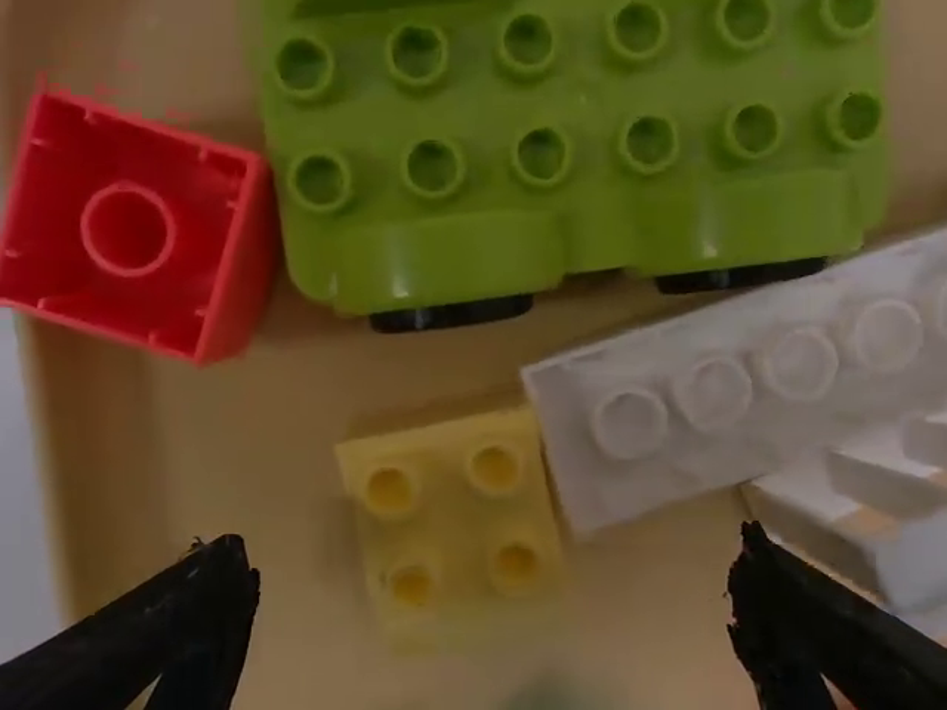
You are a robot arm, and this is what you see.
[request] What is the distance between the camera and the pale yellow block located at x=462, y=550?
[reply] 0.093 m.
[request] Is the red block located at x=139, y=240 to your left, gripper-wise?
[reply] Yes.
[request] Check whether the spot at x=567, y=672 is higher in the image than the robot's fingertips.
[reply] No.
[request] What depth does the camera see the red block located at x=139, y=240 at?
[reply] 0.093 m.
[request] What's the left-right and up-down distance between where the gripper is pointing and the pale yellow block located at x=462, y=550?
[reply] 0.004 m to the left; 0.004 m up.
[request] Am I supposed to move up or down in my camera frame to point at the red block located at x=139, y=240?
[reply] Up.
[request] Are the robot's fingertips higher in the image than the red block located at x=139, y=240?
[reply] No.
